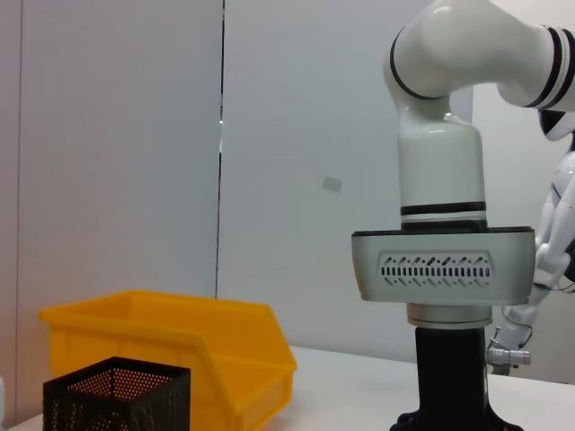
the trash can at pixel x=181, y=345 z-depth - 18 inches.
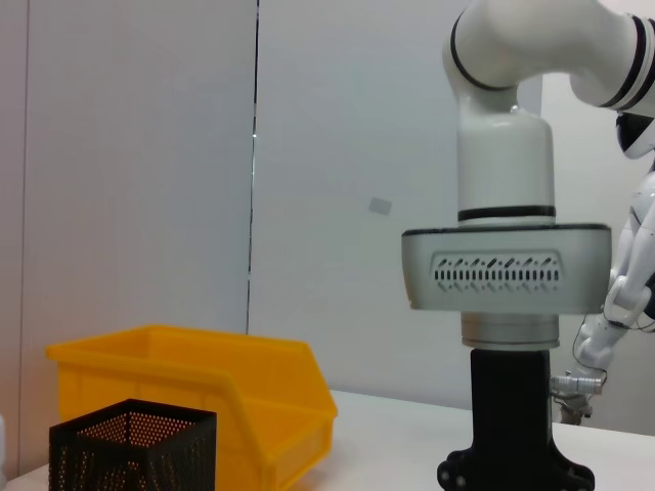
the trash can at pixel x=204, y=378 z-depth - 18 inches.
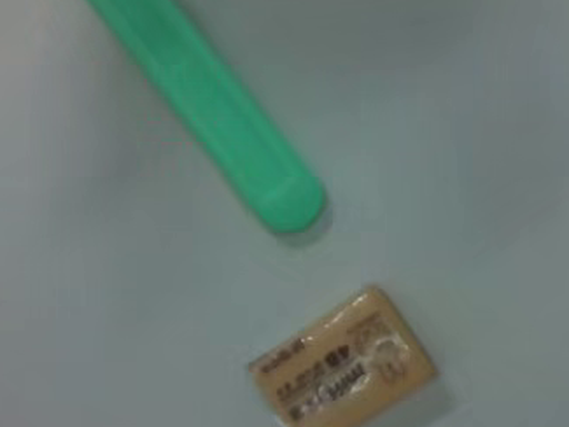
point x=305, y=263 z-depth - 9 inches.
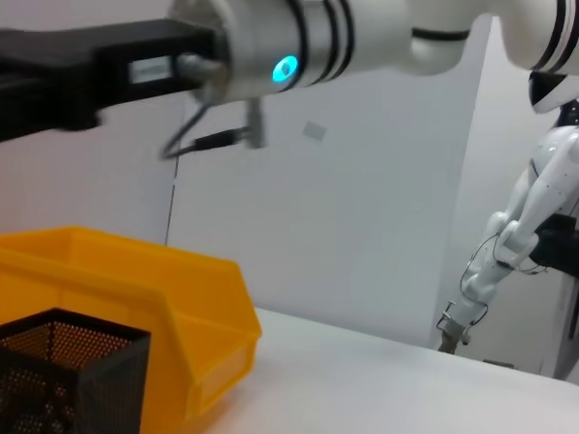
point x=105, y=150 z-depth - 27 inches.
